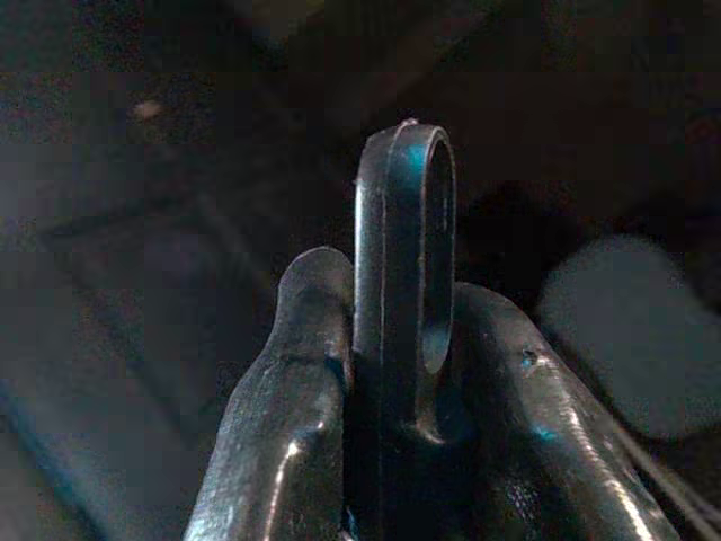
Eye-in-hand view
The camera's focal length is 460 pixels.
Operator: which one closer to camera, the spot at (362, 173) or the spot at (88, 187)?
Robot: The spot at (362, 173).
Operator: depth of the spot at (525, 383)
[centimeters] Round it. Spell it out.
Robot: Six centimetres.
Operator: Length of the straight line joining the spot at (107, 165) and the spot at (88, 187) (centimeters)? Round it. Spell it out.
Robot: Seven centimetres.
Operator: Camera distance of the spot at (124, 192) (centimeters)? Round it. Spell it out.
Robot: Eighty-nine centimetres.
